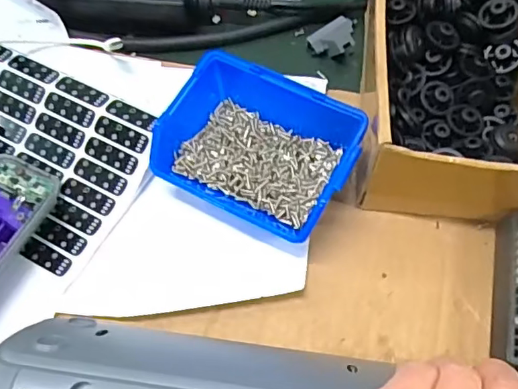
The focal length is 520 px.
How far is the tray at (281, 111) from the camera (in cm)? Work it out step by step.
Opposite edges: (170, 103), (343, 186)
Real span ≈ 11.5 cm
Span in the image = √((343 - 170)² + (186 - 103)²) = 192 px
Distance = focal length · real span / span in the image = 520 · 11.5 / 192 = 31.1 cm
